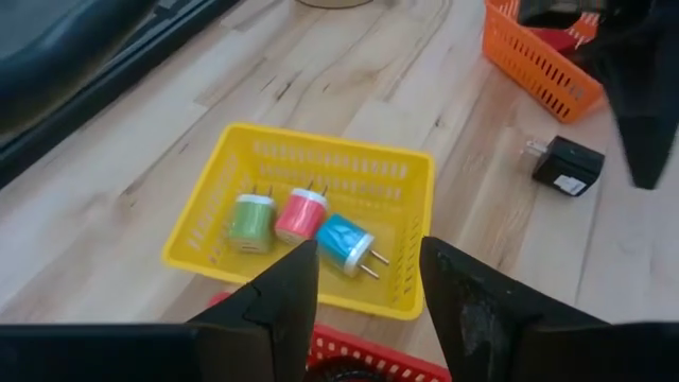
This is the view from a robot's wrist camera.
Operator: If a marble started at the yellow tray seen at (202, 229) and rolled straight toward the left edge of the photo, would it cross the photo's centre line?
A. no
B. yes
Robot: A.
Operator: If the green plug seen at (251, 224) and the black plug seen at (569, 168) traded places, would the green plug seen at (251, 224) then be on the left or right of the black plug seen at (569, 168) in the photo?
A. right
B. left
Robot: A.
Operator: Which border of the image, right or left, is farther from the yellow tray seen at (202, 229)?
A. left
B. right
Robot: B.
